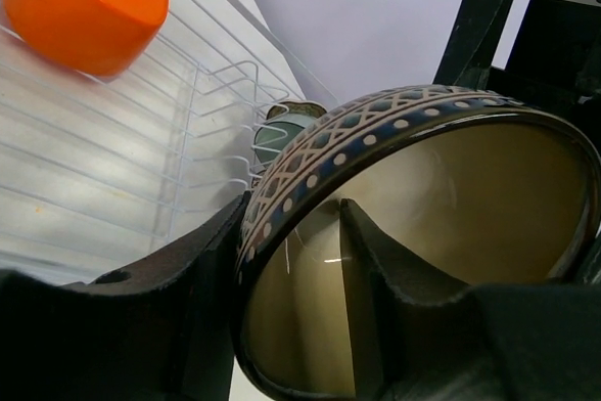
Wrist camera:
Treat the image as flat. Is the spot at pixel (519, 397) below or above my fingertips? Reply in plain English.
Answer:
The spot at pixel (519, 397) appears below the fingertips in the image.
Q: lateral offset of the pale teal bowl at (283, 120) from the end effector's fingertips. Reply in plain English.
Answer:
Roughly 0.032 metres left.
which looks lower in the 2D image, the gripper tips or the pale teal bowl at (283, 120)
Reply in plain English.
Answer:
The gripper tips are lower in the 2D image.
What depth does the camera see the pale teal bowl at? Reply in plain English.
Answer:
Close to 0.487 metres.
